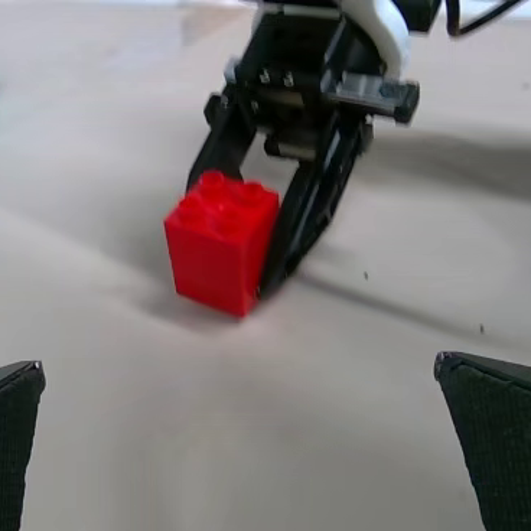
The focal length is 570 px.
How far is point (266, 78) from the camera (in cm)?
22.1
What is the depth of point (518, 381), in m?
0.080
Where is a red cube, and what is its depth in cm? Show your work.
Position in the image: (218, 230)
Edge pixels: (200, 302), (230, 179)
Apparent size = sqrt((230 - 200)**2 + (302 - 179)**2) = 127 px
Physical size ~ 4.8 cm
Distance from the camera = focal length * physical size / apparent size = 570 * 4.8 / 127 = 21.5 cm
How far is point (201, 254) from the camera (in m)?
0.207
